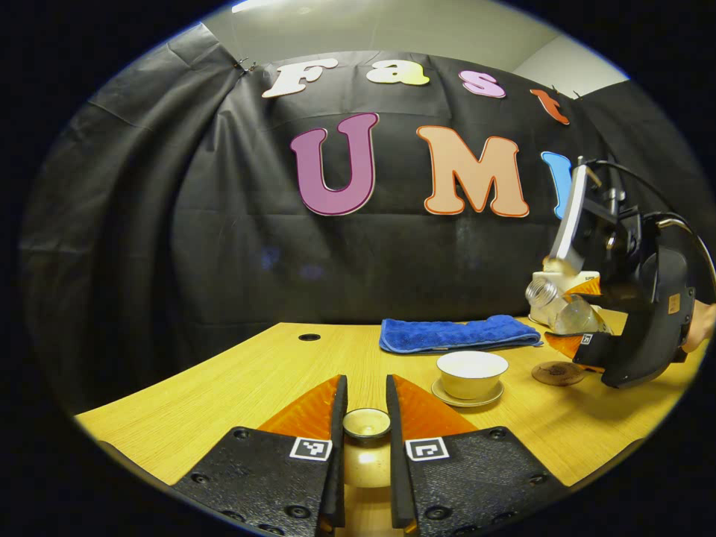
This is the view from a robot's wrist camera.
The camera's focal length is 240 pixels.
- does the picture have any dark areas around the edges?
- yeah, the wide fisheye view leaves the corners black.
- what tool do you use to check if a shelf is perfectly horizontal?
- a spirit level
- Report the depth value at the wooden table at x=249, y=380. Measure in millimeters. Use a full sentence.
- The camera is separated from the wooden table at x=249, y=380 by 286 millimetres.
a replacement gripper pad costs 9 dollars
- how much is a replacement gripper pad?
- 9 dollars
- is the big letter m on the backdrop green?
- no, the m is a peachy orange colour.
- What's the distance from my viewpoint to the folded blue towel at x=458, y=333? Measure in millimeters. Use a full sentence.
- Looking through the camera, the folded blue towel at x=458, y=333 is about 410 millimetres away.
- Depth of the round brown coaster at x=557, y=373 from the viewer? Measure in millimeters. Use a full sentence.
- The camera is separated from the round brown coaster at x=557, y=373 by 226 millimetres.
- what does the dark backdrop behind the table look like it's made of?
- black fabric
